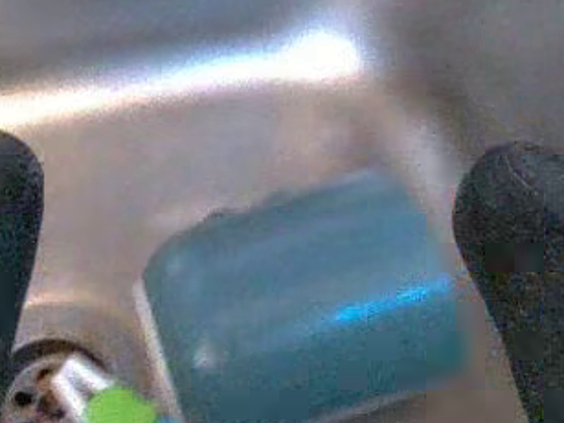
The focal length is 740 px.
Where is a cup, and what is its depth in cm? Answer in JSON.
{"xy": [311, 298], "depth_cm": 21.7}
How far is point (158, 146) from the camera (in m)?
0.337
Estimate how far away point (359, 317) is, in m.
0.214
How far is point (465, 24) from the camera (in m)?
0.298
